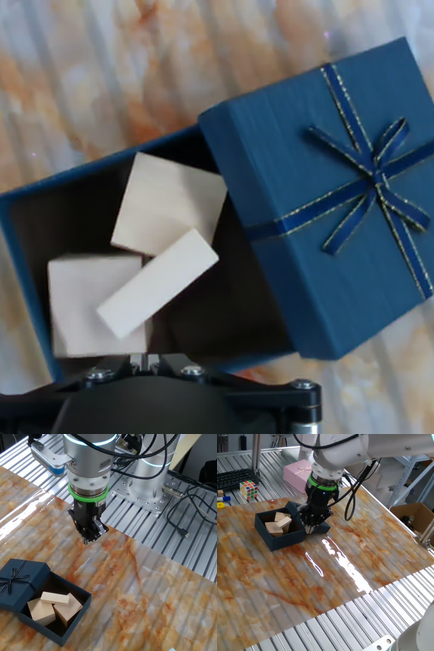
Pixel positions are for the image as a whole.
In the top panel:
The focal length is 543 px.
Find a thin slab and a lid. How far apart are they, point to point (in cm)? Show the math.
Thin slab: at (159, 283), depth ≈ 32.0 cm
Lid: at (362, 192), depth ≈ 31.5 cm
Offset in the image plane ≈ 12.9 cm
Depth offset = 32.0 − 31.5 = 0.5 cm
Distance = √(offset in the image plane² + depth offset²) = √(12.9² + 0.5²) = 12.9 cm
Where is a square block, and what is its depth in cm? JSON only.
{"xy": [169, 201], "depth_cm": 33.4}
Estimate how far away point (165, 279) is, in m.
0.32
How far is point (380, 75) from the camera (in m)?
0.34
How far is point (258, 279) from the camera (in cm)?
39.1
